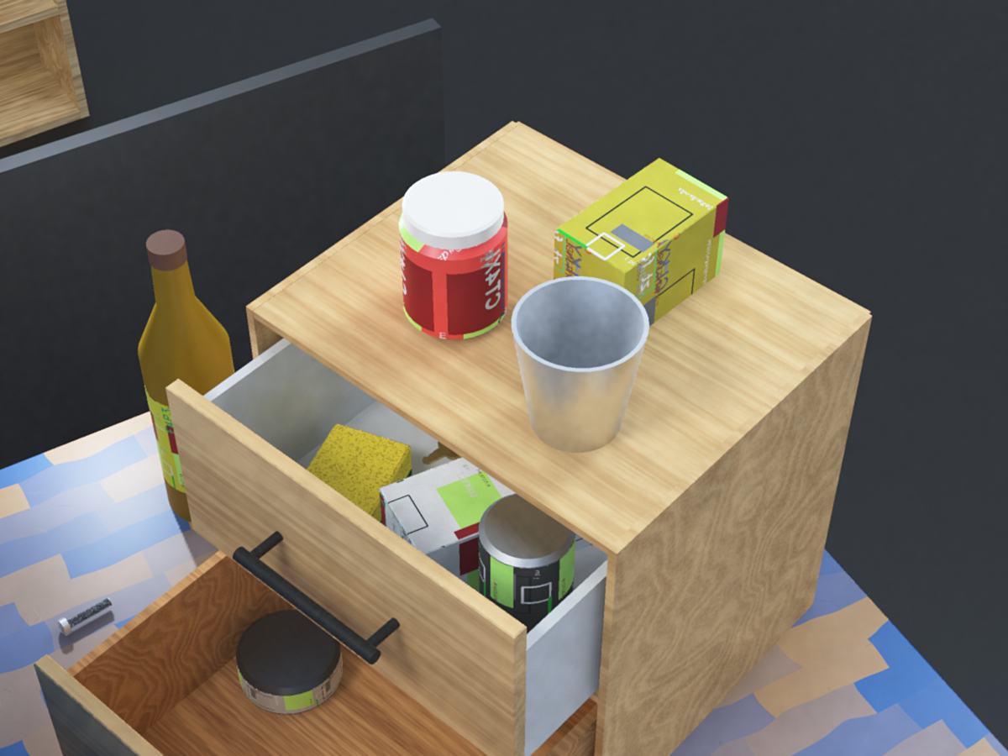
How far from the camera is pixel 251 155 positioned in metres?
1.898

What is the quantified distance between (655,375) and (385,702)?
1.284 ft

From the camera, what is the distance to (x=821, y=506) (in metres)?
1.409

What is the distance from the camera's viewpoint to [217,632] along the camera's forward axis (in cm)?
143.6

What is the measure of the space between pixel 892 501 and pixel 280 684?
1.460 meters

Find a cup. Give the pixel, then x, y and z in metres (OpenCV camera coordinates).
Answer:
[578,340], at (0.050, -0.025, 1.205)

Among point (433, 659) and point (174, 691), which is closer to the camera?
point (433, 659)

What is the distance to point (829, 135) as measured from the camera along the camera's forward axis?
3.280 meters

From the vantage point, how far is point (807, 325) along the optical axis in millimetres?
1275

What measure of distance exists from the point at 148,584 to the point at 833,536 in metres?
1.335

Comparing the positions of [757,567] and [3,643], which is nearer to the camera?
[757,567]

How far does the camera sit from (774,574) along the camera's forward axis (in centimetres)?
140.1

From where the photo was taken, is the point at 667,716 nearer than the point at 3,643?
Yes

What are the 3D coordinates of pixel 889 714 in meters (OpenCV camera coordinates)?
(0.315, 0.274, 1.448)

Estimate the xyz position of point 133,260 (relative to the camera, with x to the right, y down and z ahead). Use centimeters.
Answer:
(-39.7, -12.6, 190.6)

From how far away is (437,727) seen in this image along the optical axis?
4.684 feet

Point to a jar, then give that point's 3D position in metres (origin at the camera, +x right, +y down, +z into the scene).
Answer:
(454, 255), at (-0.034, -0.083, 1.203)

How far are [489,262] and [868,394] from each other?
1.707 meters

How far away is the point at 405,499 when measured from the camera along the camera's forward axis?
1.288 m
